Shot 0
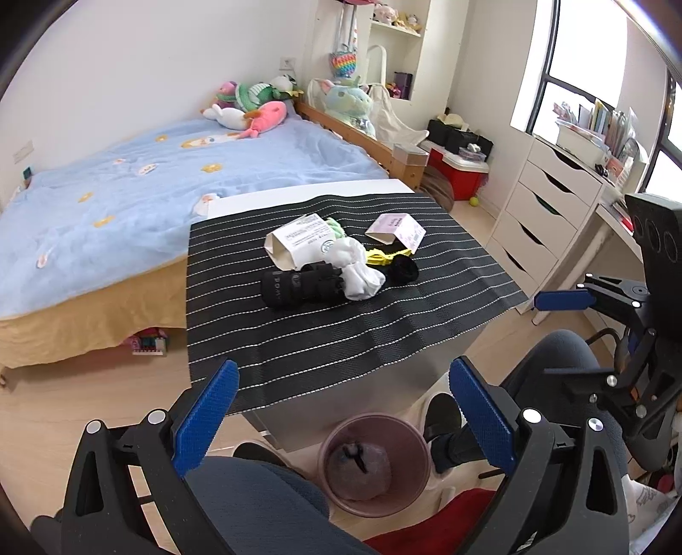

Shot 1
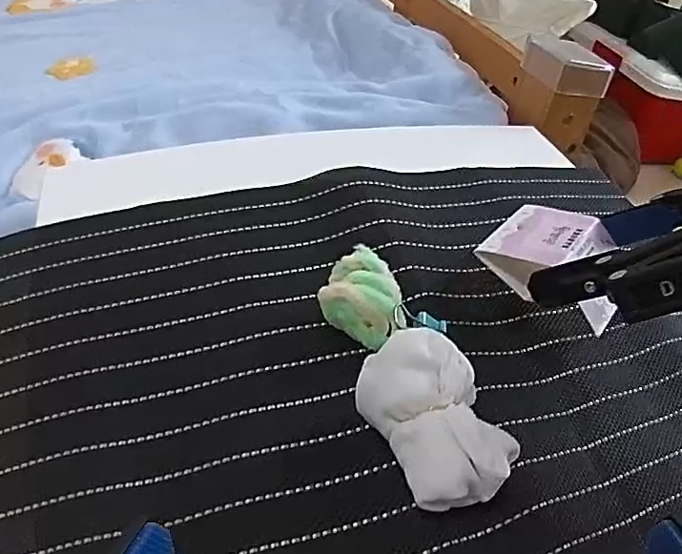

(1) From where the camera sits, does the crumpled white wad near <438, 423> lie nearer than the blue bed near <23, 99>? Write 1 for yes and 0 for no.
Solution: 1
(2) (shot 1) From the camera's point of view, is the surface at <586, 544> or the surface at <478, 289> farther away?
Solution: the surface at <478, 289>
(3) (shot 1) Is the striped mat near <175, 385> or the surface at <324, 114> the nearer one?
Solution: the striped mat near <175, 385>
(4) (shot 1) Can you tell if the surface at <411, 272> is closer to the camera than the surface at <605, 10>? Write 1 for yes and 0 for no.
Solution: 1
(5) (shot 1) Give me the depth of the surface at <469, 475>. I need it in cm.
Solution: 19.5 centimeters
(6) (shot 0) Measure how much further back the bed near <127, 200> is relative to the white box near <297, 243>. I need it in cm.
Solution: 24.5 centimeters
